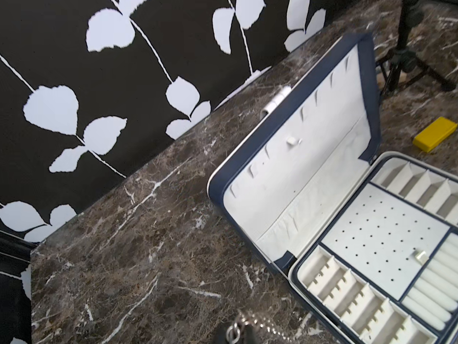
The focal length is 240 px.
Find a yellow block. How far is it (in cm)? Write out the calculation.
Location: (441, 129)
Edges: (418, 147), (450, 120)
Apparent size = √((450 - 418)² + (147 - 120)²) = 42 px
True size ≈ 6.6 cm
Distance = focal length · true size / apparent size = 240 · 6.6 / 42 = 37.7 cm
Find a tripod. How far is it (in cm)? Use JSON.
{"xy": [402, 58], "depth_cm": 40.4}
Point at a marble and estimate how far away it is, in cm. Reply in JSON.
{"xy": [148, 271], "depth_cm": 47.0}
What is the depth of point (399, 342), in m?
0.251
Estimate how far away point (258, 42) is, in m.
0.627
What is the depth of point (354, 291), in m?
0.287
